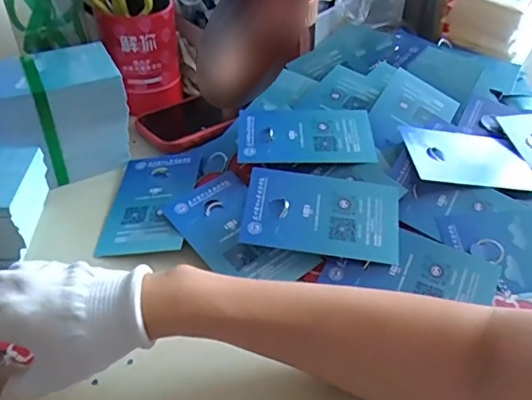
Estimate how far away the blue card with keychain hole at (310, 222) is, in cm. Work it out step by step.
Edge pixels: (244, 204), (398, 226)
True size ≈ 13.6 cm
Size in the image = sqrt((398 - 244)^2 + (226 - 204)^2) = 156 px
Focal length ≈ 530 px
Depth = focal length * true size / size in the image = 530 * 13.6 / 156 = 46.2 cm
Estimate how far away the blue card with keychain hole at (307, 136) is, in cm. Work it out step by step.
Edge pixels: (237, 137), (373, 137)
True size ≈ 13.9 cm
Size in the image = 373 - 237 = 136 px
Depth = focal length * true size / size in the image = 530 * 13.9 / 136 = 54.2 cm
